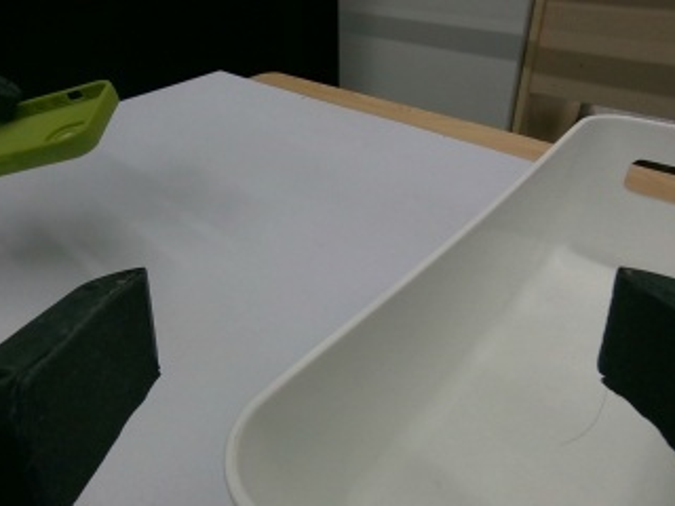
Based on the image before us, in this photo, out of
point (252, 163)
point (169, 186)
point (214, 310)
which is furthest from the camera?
point (252, 163)

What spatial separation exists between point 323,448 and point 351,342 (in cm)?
4.2

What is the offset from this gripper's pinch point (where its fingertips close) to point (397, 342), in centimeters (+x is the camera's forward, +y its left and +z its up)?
(5.5, -1.4, -2.6)

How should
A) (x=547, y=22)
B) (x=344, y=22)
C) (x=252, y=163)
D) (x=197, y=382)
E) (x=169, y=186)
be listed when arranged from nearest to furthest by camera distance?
(x=197, y=382)
(x=169, y=186)
(x=252, y=163)
(x=547, y=22)
(x=344, y=22)

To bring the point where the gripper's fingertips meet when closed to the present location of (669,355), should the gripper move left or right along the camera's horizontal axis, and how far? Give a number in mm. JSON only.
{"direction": "right", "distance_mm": 48}

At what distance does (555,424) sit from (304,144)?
357 mm

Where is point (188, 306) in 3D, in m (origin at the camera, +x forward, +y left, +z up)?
(0.286, 0.093, -0.034)

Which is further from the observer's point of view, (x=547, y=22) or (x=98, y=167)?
(x=547, y=22)

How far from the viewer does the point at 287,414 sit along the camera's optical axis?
13.0cm

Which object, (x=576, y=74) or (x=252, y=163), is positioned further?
(x=576, y=74)

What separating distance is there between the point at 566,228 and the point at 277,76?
0.570 meters

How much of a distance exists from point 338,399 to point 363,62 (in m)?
1.790

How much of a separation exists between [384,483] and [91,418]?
0.500 feet

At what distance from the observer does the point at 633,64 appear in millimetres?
1238

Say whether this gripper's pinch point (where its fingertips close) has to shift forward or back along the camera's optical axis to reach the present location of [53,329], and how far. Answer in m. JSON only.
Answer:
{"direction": "back", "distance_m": 0.047}

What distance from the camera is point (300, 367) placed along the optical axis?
12.7cm

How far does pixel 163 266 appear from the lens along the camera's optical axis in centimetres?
32.1

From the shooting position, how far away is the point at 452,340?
8.43 inches

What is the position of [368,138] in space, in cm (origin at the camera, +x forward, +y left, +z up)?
(48.4, -3.2, 12.2)

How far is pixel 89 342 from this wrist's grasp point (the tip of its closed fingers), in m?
0.064

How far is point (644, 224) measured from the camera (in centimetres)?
27.1

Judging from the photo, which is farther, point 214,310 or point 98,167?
point 98,167

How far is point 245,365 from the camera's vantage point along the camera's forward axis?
0.809 feet

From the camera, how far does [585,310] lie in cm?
26.7

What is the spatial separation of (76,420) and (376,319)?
9.7cm

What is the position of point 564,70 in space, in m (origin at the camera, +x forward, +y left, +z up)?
(1.365, -0.677, 0.546)

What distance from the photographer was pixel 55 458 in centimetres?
6.1
